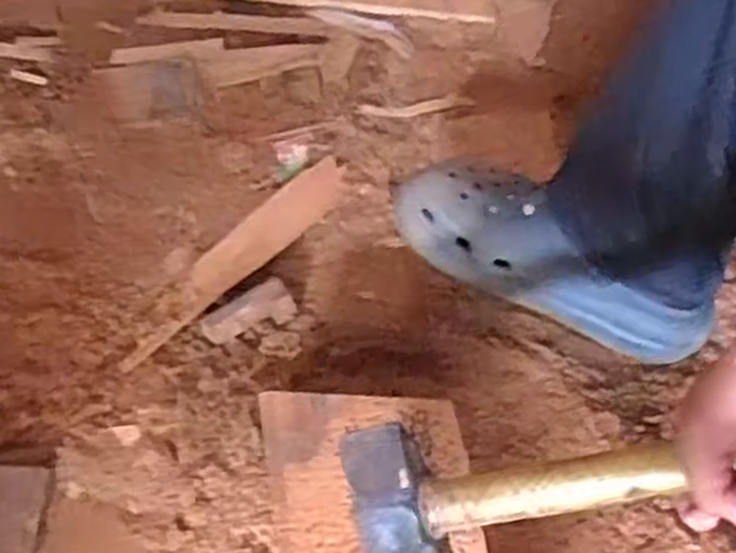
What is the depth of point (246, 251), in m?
0.745
